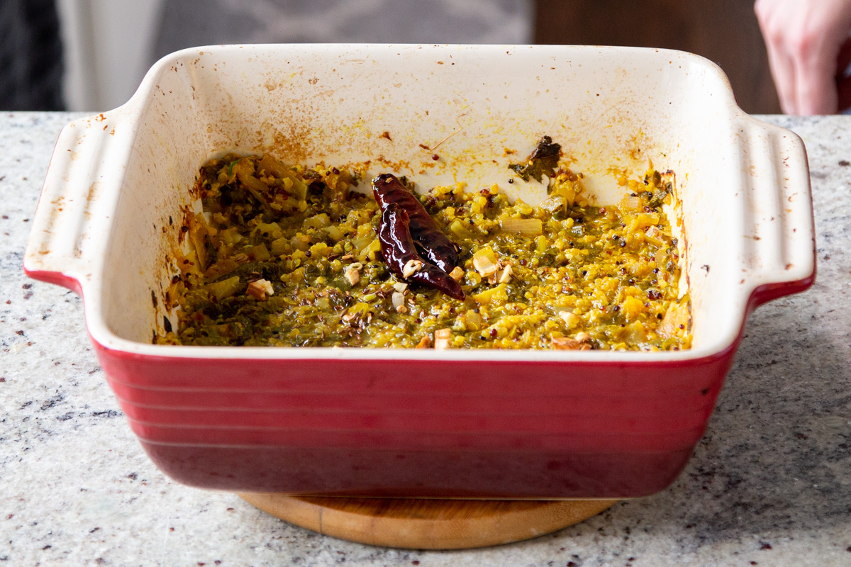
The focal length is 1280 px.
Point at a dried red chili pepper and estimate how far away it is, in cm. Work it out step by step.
Location: (418, 222)
Edge pixels: (379, 175), (454, 266)
Apparent span = sqrt((454 - 379)**2 + (266 - 175)**2) = 118 px
Actual span ~ 4.9 cm
Depth = focal length * actual span / apparent span = 1280 * 4.9 / 118 = 53.2 cm
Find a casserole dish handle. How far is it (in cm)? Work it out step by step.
Location: (775, 213)
Edge pixels: (770, 125), (780, 295)
Apparent span = sqrt((780 - 770)**2 + (295 - 125)**2) = 170 px
Actual span ~ 5.8 cm
Depth = focal length * actual span / apparent span = 1280 * 5.8 / 170 = 43.7 cm
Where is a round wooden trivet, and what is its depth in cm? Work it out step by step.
Location: (425, 519)
Edge pixels: (241, 497), (611, 504)
Apparent span = sqrt((611 - 241)**2 + (504 - 497)**2) = 370 px
Actual span ~ 12.8 cm
Depth = focal length * actual span / apparent span = 1280 * 12.8 / 370 = 44.3 cm
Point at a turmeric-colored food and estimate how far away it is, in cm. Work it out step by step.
Location: (356, 299)
Edge pixels: (177, 261), (679, 273)
Apparent span = sqrt((679 - 177)**2 + (273 - 261)**2) = 502 px
Actual span ~ 20.4 cm
Depth = focal length * actual span / apparent span = 1280 * 20.4 / 502 = 52.0 cm
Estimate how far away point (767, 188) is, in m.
0.44
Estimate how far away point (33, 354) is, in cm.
52.6
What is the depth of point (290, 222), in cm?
54.9
